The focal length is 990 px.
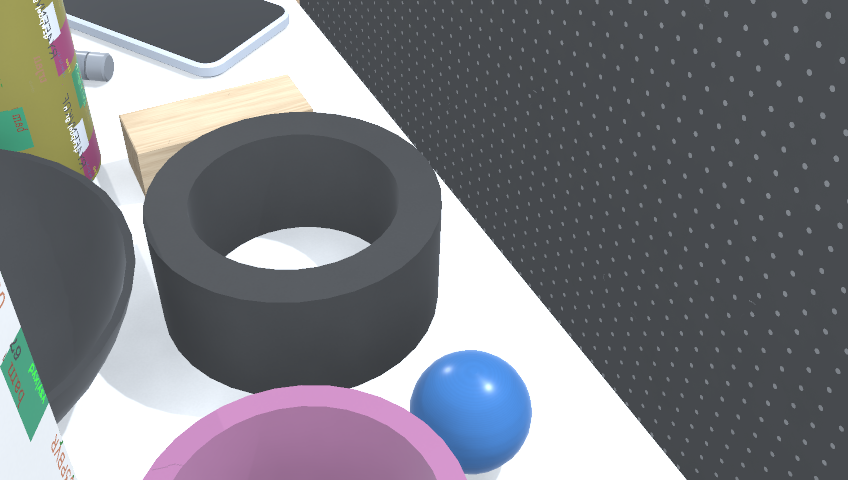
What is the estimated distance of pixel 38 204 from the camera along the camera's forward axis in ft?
1.210

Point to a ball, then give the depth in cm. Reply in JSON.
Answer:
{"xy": [474, 408], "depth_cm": 30.2}

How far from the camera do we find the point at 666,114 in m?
0.756

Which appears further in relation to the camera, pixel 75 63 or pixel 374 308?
pixel 75 63

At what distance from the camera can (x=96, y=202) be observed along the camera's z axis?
351mm

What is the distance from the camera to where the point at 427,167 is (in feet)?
1.215

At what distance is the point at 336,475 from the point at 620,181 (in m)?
0.580

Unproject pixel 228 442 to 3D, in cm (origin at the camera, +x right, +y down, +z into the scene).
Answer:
(-5.6, 5.8, 28.3)

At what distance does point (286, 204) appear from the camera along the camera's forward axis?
0.406 metres

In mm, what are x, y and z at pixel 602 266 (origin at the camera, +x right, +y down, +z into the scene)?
(165, 24, 910)

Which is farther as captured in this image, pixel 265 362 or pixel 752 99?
pixel 752 99

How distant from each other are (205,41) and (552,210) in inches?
20.49

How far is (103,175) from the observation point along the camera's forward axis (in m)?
0.439

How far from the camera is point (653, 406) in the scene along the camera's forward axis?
900 mm

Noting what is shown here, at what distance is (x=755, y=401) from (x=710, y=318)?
72mm

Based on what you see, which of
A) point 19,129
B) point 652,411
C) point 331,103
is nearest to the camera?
point 19,129

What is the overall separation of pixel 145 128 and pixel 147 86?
79mm

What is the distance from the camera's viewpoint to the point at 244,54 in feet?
1.674
